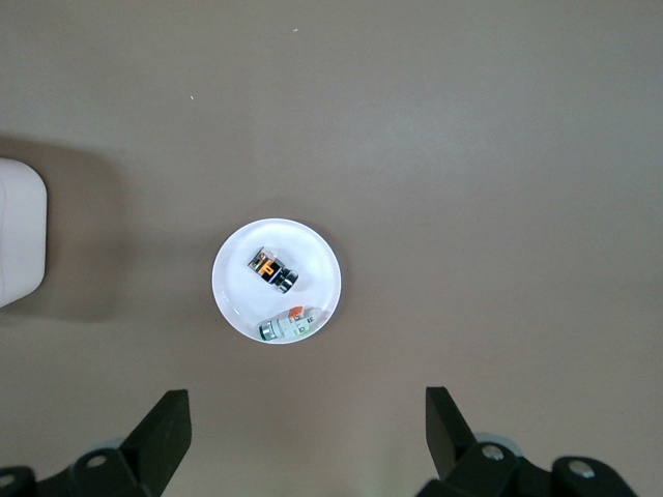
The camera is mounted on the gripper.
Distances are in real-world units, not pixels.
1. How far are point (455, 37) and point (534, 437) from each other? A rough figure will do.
61cm.
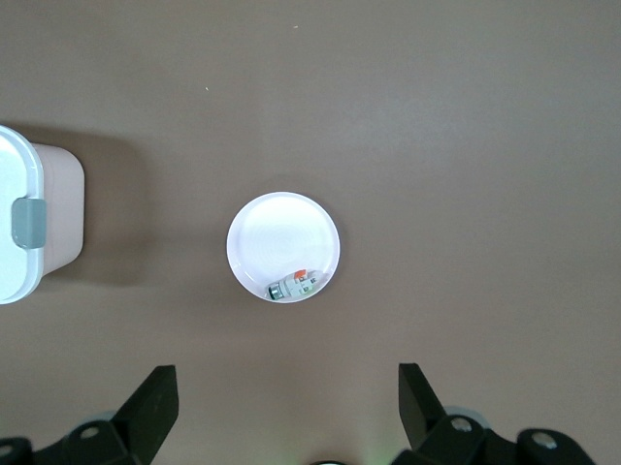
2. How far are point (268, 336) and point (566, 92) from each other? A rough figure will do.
62cm.
